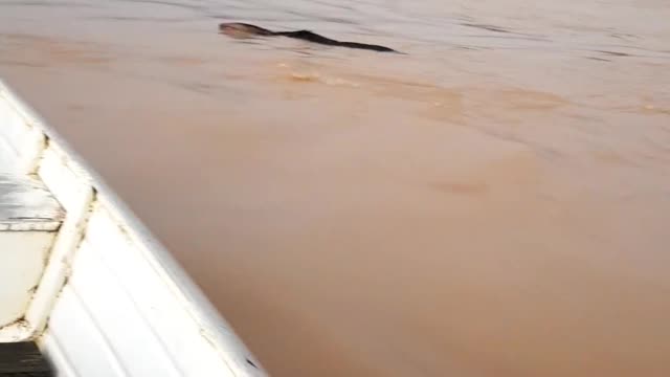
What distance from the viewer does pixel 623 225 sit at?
13.0 ft

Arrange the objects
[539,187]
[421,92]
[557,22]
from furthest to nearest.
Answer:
1. [557,22]
2. [421,92]
3. [539,187]

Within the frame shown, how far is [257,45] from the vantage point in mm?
7340

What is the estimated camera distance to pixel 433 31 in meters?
9.15

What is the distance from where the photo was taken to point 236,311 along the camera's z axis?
9.09ft

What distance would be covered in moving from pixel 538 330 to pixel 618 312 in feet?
1.24

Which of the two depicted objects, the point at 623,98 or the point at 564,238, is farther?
the point at 623,98

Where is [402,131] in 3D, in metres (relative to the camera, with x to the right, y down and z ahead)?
(0.39, -0.33, 5.13)

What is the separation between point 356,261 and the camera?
3211 mm

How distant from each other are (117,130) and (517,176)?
6.64 feet

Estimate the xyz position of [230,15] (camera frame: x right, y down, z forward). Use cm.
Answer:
(-103, -171, 884)

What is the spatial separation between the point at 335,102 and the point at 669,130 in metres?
2.36

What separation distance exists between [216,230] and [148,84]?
8.15 ft

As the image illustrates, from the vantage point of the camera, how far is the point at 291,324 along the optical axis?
9.05ft

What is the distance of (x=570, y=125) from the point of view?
232 inches

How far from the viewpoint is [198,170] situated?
159 inches

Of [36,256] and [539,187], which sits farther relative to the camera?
[539,187]

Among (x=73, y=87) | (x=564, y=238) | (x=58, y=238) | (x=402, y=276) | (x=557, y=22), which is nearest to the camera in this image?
(x=58, y=238)

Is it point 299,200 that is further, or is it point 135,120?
point 135,120

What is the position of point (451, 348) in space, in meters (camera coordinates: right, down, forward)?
(0.35, 0.48, 2.71)

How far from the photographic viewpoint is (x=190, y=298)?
5.10ft

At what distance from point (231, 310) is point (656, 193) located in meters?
2.72

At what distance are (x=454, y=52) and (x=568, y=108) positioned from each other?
194 cm
